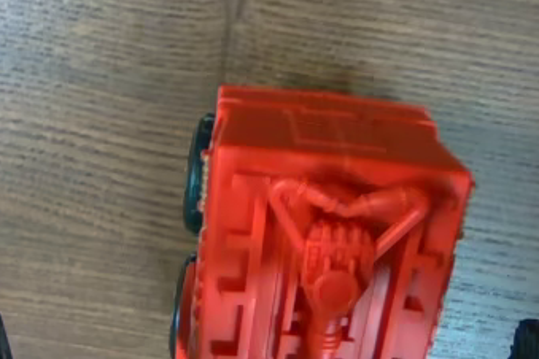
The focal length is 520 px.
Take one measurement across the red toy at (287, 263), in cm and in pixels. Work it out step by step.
Actual size ≈ 4.5 cm
Endpoints: (197, 254), (447, 279)
Size in pixels = √((447 − 197)² + (279 − 254)²) = 251 px
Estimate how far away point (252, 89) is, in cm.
12.2
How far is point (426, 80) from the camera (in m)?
0.149
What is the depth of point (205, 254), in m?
0.092
